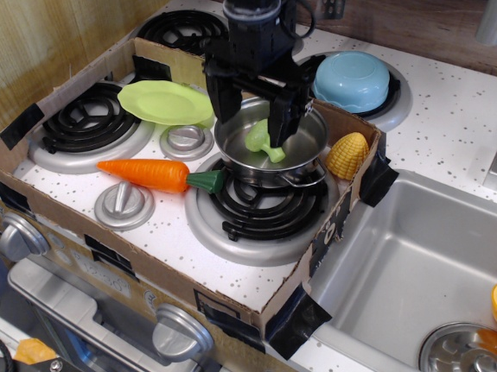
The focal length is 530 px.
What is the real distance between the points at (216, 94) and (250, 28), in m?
0.076
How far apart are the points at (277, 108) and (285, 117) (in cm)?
1.0
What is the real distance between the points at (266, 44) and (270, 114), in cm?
5.2
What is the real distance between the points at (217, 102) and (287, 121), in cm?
6.7
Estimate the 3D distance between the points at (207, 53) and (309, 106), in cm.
9.5
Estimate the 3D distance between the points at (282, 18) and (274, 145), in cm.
9.7
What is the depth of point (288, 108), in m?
0.380
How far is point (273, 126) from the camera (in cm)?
39.7
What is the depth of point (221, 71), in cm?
41.3
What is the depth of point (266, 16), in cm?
34.7
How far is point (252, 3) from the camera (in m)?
0.346
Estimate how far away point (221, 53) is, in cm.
39.8
